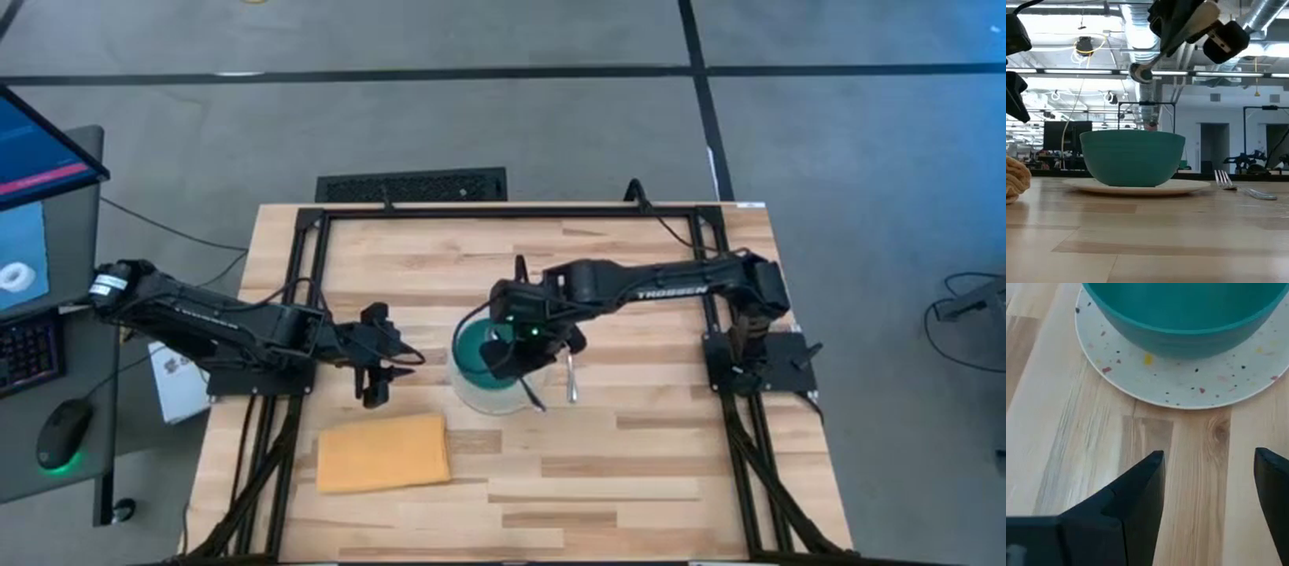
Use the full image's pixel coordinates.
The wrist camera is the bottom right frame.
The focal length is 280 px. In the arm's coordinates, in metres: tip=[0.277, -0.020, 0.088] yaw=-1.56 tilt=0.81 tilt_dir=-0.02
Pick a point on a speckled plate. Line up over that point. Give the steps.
Speckled plate: at (1188, 379)
Going straight down, the gripper lands at: (1192, 501)
Gap right in the picture ≈ -0.003 m
Gap up in the picture ≈ 0.094 m
Picture right, in the arm's axes = (cos(yaw), sin(yaw)) = (cos(-1.56), sin(-1.56)) = (0.011, -1.000)
Picture up, in the arm's axes = (-sin(yaw), cos(yaw)) = (1.000, 0.011)
Move = gap right × picture right + gap up × picture up = -0.003 × (0.011, -1.000) + 0.094 × (1.000, 0.011) = (0.094, 0.004) m
Target = tip + move = (0.277, -0.020) + (0.094, 0.004) = (0.371, -0.016) m
Length of the move = √(0.094² + 0.004²) = 0.094 m
Already lined up (within 0.02 m)? 0.094 ≥ 0.02, so no
